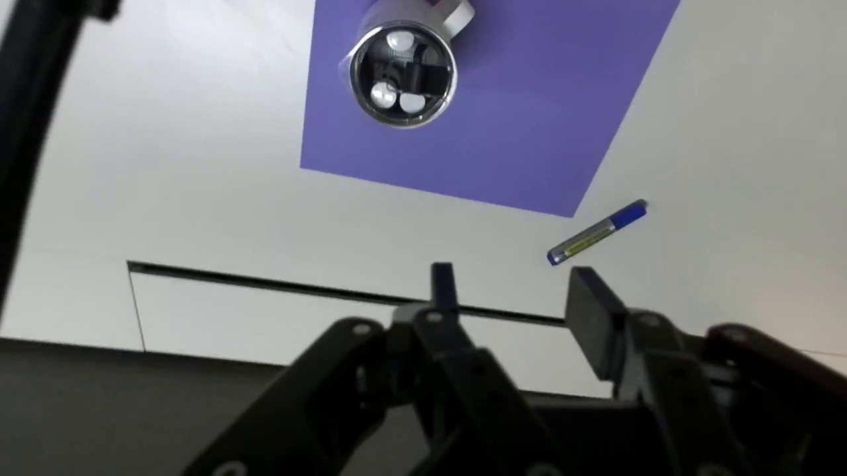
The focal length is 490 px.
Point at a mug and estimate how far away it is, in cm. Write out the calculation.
Location: (398, 65)
Opposite edges: (355, 45), (456, 69)
Apparent span = √((456 - 355)² + (69 - 45)²) = 104 px
Real span ≈ 8.0 cm
Distance = focal length × real span / apparent span = 490 × 8.0 / 104 = 37.7 cm
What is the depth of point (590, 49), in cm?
47.1
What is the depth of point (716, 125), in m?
0.528
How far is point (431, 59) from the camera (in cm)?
38.9
